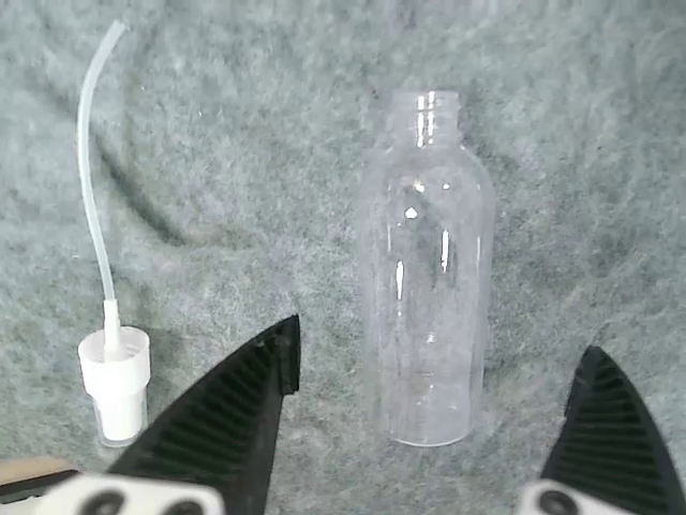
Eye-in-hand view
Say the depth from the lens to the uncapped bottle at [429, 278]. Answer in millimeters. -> 189 millimeters.
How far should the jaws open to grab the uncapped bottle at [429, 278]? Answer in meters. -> 0.050 meters.
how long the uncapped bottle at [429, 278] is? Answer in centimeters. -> 14.7 centimeters.
